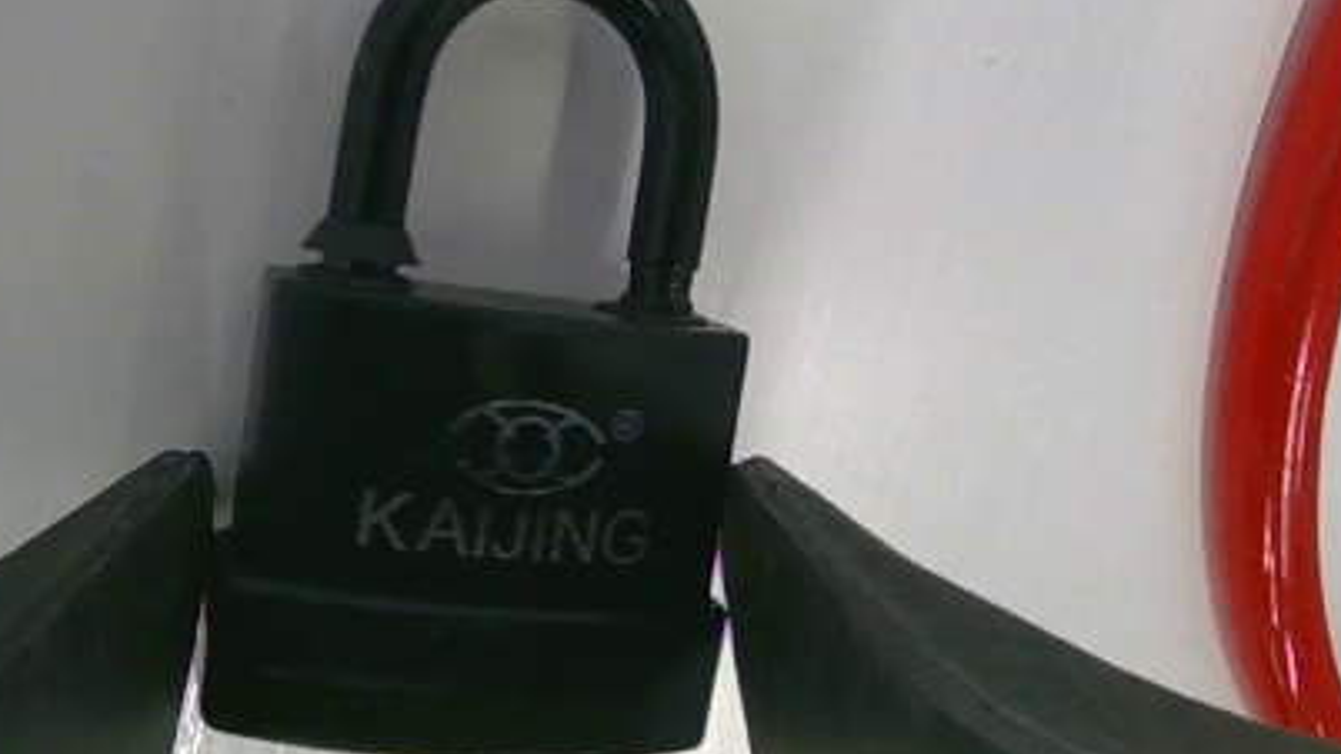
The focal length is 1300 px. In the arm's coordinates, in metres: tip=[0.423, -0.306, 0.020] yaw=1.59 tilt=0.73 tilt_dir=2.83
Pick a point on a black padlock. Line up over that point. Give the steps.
Black padlock: pixel (472, 535)
Spot straight below the gripper: (458, 490)
Error right in the picture ~ -0.003 m
Error up in the picture ~ 0.001 m
Picture right, in the arm's axes = (cos(yaw), sin(yaw)) = (cos(1.59), sin(1.59)) = (-0.019, 1.000)
Picture up, in the arm's axes = (-sin(yaw), cos(yaw)) = (-1.000, -0.019)
Move = error right * picture right + error up * picture up = -0.003 * (-0.019, 1.000) + 0.001 * (-1.000, -0.019) = (-0.001, -0.003) m
Target = tip + move = (0.423, -0.306) + (-0.001, -0.003) = (0.422, -0.309) m
Length of the move = sqrt((-0.001)**2 + (-0.003)**2) = 0.003 m
Already lined up (within 0.02 m)? 0.003 < 0.02, so yes
